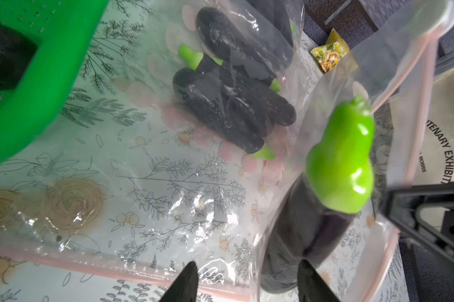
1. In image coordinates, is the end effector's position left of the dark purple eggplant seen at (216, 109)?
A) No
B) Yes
A)
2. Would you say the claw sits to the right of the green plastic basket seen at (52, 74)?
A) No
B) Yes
B)
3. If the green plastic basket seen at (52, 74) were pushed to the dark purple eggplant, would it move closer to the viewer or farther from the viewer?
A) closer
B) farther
B)
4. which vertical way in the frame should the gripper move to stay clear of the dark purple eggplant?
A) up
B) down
B)
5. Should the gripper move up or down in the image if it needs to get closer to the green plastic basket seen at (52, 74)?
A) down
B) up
B)
